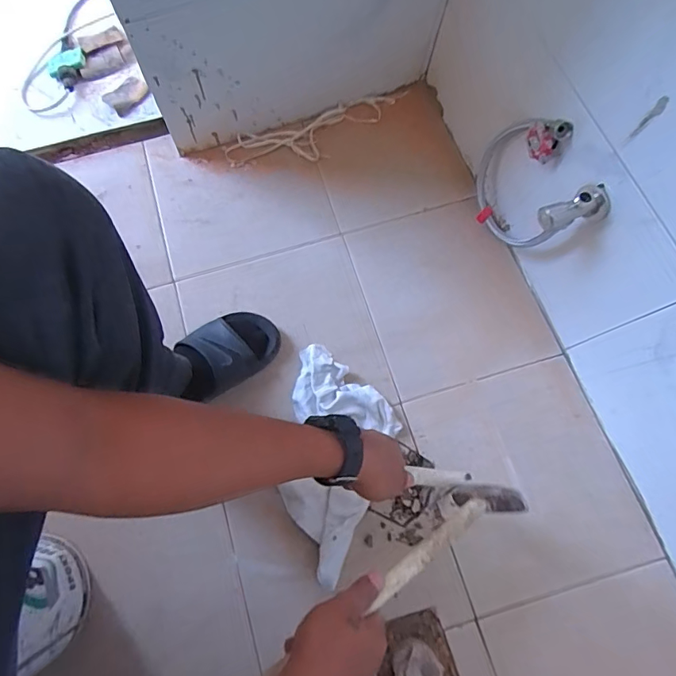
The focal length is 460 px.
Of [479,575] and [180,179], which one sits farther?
[180,179]

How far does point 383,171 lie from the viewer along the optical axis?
84.1cm

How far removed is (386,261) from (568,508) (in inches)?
17.93

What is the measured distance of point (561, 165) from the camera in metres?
0.61

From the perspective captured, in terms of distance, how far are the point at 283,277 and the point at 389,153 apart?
0.32 meters

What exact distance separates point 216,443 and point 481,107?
727mm

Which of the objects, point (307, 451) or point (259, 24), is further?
point (259, 24)

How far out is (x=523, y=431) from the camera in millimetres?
745

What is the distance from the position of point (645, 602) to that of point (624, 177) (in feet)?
1.90

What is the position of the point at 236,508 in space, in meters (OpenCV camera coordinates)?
(-0.149, 0.244, 0.687)

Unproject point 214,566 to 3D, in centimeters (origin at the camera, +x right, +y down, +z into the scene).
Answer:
(-17.8, 32.3, 67.8)

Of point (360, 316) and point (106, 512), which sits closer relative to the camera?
point (106, 512)

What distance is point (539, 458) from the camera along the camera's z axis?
0.74m

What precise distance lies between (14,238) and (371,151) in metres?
0.70

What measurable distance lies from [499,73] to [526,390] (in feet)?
1.63

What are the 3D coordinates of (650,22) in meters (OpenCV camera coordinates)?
(0.294, -0.300, 0.442)

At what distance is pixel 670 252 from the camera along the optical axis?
0.52 meters

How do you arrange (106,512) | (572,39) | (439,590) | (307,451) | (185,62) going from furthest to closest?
1. (439,590)
2. (185,62)
3. (572,39)
4. (307,451)
5. (106,512)

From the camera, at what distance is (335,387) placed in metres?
0.71

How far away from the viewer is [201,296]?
2.523 feet

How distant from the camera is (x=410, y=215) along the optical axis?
81.3cm

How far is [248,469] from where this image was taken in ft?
1.29

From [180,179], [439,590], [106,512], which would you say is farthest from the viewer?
[180,179]
